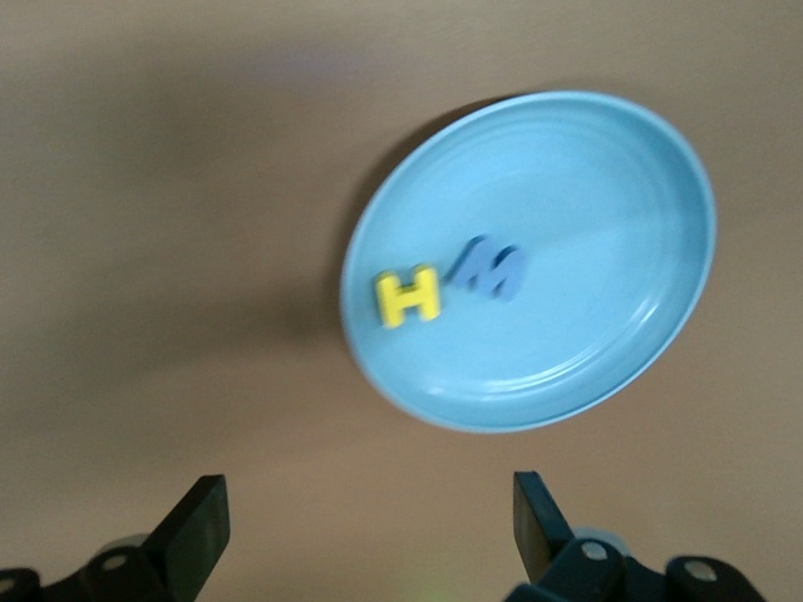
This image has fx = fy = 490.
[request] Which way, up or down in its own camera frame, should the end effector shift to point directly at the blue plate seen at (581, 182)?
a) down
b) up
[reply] b
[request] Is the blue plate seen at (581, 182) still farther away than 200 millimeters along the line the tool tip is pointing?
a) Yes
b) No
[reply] b
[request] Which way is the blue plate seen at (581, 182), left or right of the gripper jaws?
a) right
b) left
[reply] a
